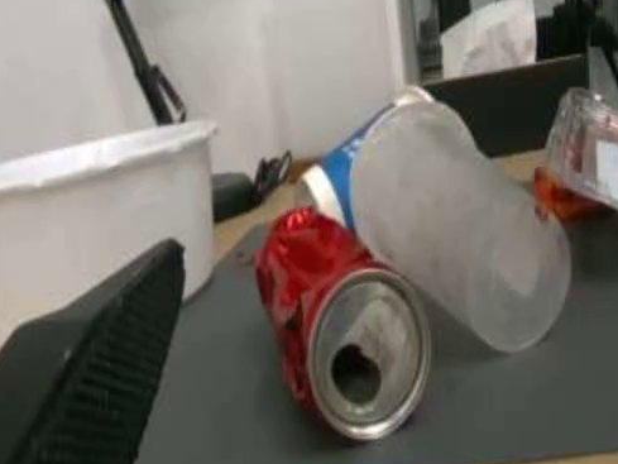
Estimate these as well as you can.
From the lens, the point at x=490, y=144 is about 28.2 inches away.
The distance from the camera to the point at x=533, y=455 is 8.7 inches.
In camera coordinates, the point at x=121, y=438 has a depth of 3.8 inches.
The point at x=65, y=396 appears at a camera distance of 3.3 inches.
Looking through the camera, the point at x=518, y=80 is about 27.5 inches away.
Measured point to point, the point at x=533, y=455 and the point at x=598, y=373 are 2.4 inches apart.
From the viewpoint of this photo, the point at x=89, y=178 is 15.3 inches away.
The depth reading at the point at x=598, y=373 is 10.2 inches.
